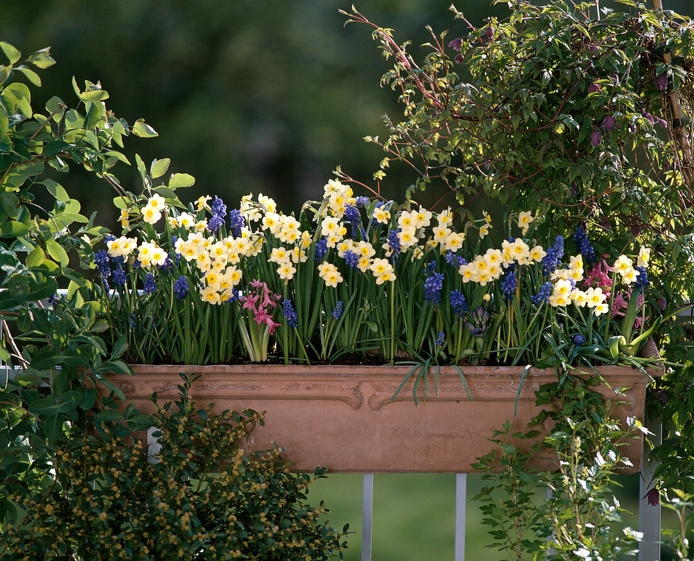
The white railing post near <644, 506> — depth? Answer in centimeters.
128.9 cm.

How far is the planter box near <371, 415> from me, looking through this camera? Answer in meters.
Somewhere near 1.193 m.

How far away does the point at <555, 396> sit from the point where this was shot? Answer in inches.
Roughly 46.1 in.

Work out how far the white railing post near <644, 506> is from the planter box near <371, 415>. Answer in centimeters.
They're about 47.3 cm apart.

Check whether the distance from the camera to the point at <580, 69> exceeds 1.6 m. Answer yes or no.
no

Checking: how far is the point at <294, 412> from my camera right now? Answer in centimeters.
Somewhere near 119.5 cm.

